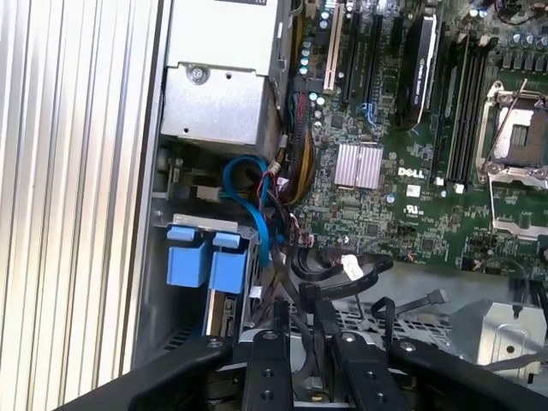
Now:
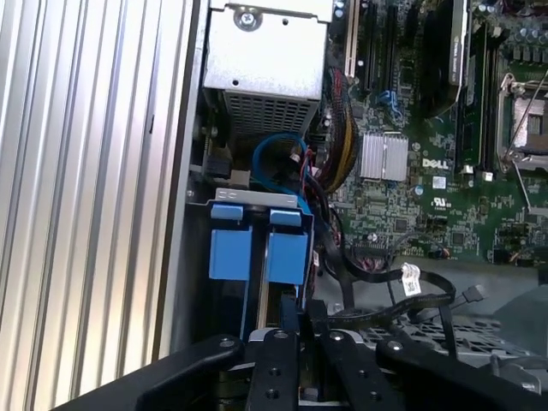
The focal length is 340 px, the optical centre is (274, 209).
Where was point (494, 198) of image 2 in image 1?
[468, 207]
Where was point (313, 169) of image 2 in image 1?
[283, 181]
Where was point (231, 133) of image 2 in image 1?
[201, 156]
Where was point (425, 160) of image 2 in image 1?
[401, 169]
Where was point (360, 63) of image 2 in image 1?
[341, 75]
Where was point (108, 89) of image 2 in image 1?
[118, 96]
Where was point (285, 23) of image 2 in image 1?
[229, 77]
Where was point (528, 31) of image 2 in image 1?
[523, 36]
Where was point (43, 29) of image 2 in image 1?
[64, 43]
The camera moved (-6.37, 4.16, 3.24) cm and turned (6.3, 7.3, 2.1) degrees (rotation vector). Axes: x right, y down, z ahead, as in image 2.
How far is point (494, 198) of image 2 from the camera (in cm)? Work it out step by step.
Same point in image 1: (468, 207)
Lens distortion: small
With the camera's turn undone = (468, 207) rotated by (-6.3, -7.3, -2.1) degrees = (415, 238)
Shift in x = 415 - 494 = -79 px
Pixels from centre = 415 - 274 = 141 px
Depth = (focal length * move right - pixels from centre * move ahead) / shift = (340 * (-6.37) - 141 * 3.24) / (-79) = (-2165.8 - 456.84) / (-79) = -2622.64 / (-79) = 33.2 cm
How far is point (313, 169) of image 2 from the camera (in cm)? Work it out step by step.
Same point in image 1: (283, 181)
Lens distortion: small
With the camera's turn undone = (283, 181) rotated by (-6.3, -7.3, -2.1) degrees = (239, 219)
Shift in x = 239 - 313 = -74 px
Pixels from centre = 239 - 274 = -35 px
Depth = (focal length * move right - pixels from centre * move ahead) / shift = (340 * (-6.37) - (-35) * 3.24) / (-74) = (-2165.8 - (-113.4)) / (-74) = -2052.4 / (-74) = 27.7 cm
